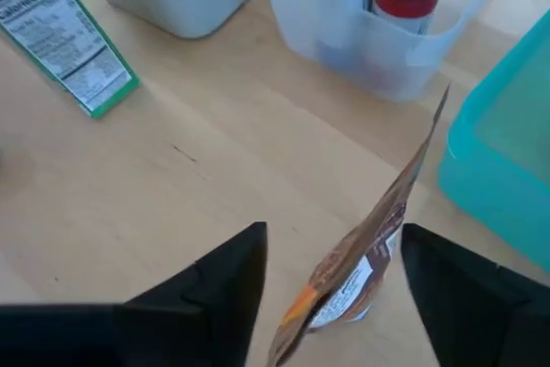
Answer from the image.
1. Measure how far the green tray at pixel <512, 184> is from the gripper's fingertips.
0.085m.
